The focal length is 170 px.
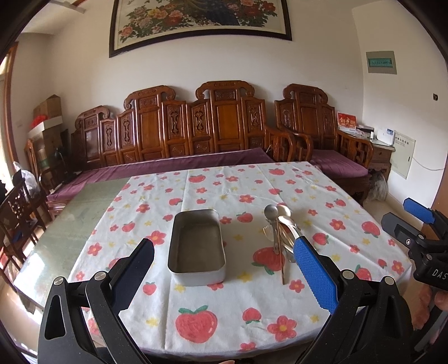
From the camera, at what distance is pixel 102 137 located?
135.9cm

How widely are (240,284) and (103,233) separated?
46.4 cm

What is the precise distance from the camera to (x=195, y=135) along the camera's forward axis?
4.699ft

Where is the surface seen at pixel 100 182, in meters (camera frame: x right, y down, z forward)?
(-0.741, -0.049, 0.838)

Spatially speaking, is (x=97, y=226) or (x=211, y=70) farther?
(x=211, y=70)

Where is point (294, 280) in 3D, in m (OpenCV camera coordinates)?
(0.156, 0.197, 0.320)

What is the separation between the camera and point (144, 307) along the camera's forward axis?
27.0cm

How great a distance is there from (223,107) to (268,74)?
55.6cm

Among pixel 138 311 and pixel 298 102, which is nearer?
pixel 138 311

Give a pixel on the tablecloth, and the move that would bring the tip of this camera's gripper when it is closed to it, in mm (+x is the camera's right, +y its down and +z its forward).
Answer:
(224, 316), offset (1, 204, 133)

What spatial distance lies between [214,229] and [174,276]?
20.5 cm

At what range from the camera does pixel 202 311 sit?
273 mm

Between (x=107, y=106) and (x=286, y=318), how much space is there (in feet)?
6.496

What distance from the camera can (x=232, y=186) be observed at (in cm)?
70.7

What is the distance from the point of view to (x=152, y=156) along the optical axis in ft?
4.777

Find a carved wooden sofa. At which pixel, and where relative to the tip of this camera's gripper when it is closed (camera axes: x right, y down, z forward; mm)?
[196,131], offset (-240, -546, 1294)

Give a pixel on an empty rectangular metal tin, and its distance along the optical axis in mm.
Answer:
(197, 246), 430 mm

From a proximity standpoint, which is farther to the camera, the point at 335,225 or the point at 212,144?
the point at 212,144

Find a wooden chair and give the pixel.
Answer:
(16, 212)

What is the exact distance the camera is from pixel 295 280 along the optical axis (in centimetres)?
31.9

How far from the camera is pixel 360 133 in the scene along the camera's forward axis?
1353mm

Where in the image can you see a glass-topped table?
[73,224]
